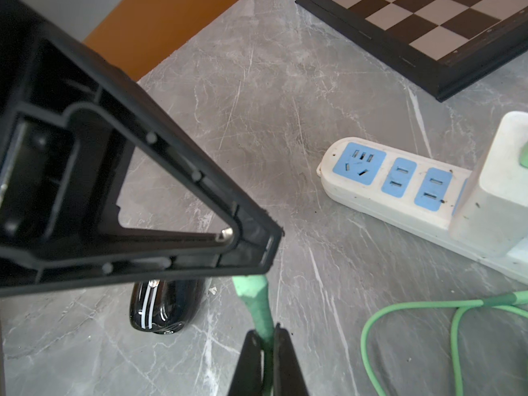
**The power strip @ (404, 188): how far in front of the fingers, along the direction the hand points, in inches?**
4.7 in

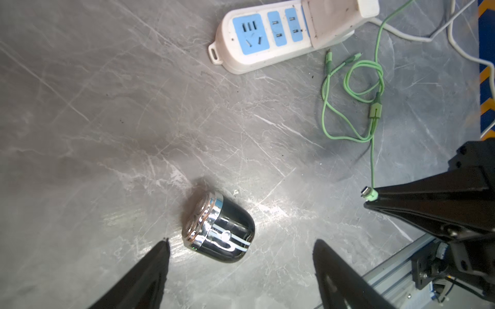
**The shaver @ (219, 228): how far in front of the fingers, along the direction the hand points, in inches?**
2.2 in

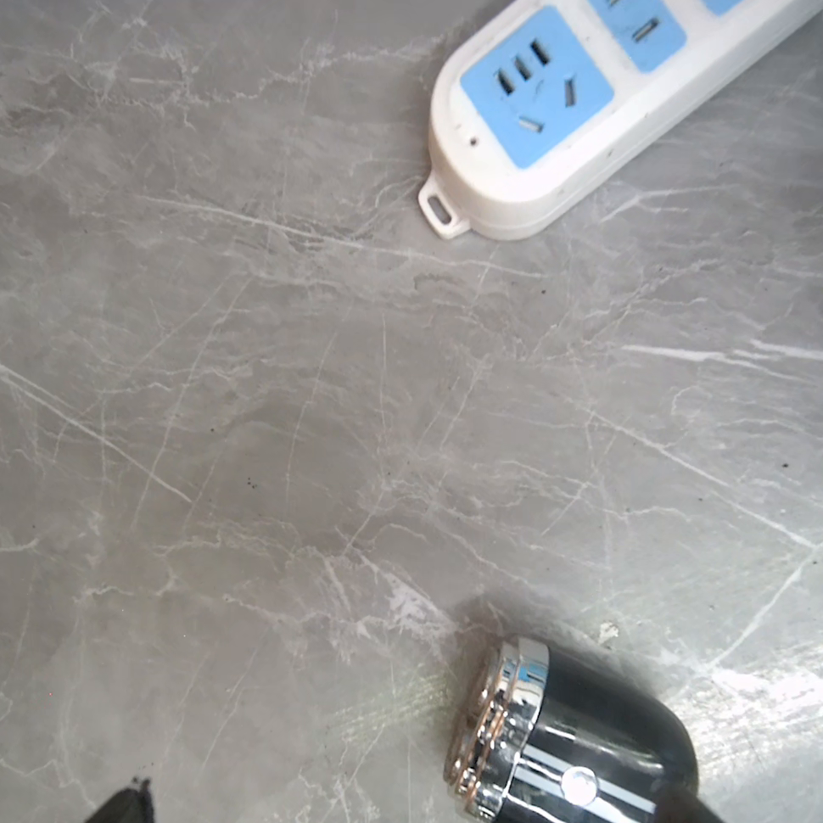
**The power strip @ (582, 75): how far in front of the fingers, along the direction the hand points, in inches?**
5.4 in

